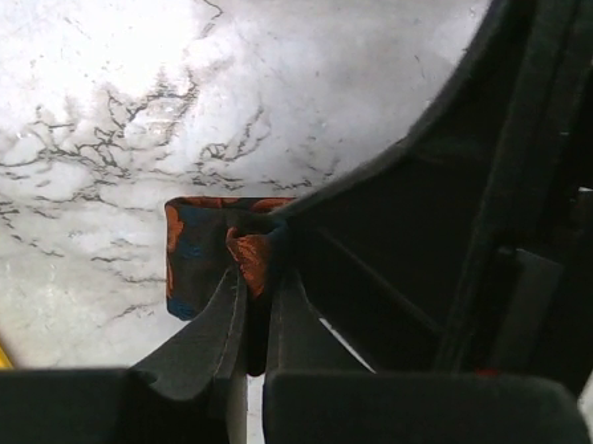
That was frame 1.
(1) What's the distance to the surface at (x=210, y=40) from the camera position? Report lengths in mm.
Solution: 176
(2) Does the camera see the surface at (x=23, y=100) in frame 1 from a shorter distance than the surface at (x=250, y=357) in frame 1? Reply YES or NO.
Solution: NO
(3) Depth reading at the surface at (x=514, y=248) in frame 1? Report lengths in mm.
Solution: 92
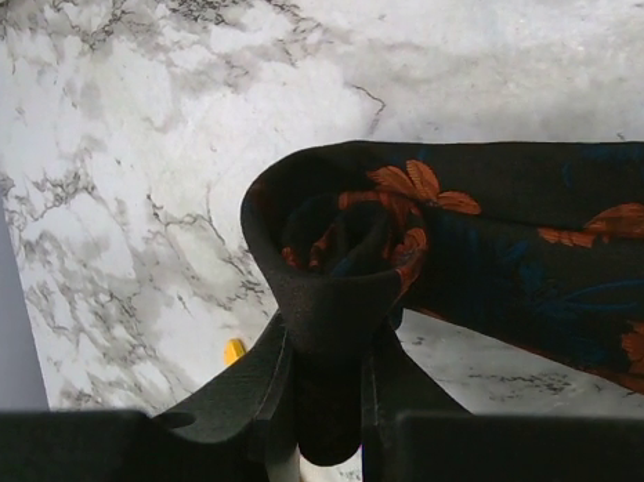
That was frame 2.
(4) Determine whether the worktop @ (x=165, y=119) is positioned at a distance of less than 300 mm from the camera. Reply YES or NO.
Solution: YES
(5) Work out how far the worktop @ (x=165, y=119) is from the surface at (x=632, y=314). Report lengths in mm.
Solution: 211
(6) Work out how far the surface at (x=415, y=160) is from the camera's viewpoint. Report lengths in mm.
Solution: 146
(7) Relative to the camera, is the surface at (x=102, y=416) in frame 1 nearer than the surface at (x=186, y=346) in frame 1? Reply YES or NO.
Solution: YES
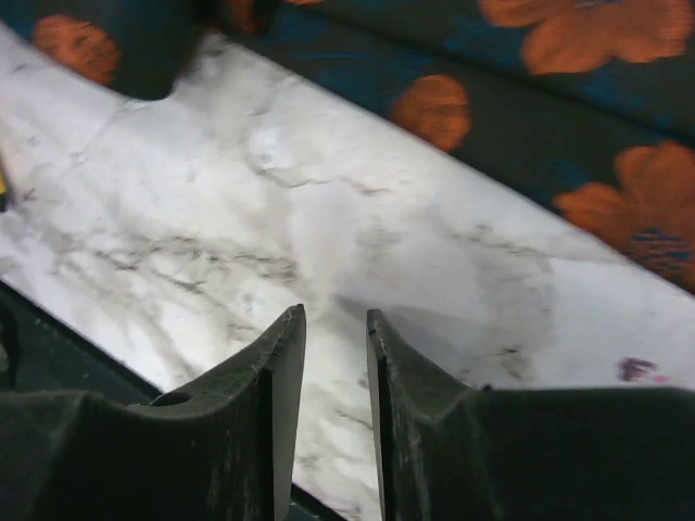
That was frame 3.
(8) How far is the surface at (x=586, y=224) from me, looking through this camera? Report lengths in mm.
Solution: 112
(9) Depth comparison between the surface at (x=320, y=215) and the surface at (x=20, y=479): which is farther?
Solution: surface at (x=320, y=215)
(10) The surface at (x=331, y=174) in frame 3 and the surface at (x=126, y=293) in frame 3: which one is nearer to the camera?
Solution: surface at (x=331, y=174) in frame 3
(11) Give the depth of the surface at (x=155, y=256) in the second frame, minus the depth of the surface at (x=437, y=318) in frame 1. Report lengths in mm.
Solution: 170
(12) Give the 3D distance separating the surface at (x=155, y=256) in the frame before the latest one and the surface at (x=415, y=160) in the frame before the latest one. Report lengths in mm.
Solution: 184
